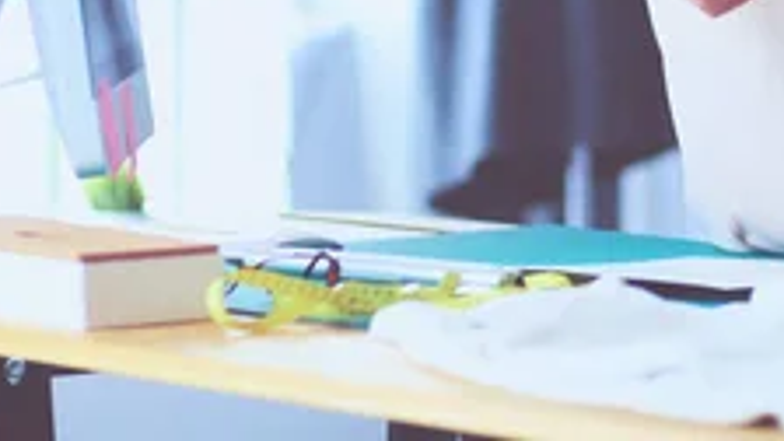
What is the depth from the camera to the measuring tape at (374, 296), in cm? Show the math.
Edge pixels: (212, 284), (575, 284)
Actual span across the line of sight ≈ 27.3 cm
Span in the image = 575 - 212 = 363 px
Focal length ≈ 4460 px
Depth = focal length * actual span / span in the image = 4460 * 27.3 / 363 = 335.4 cm
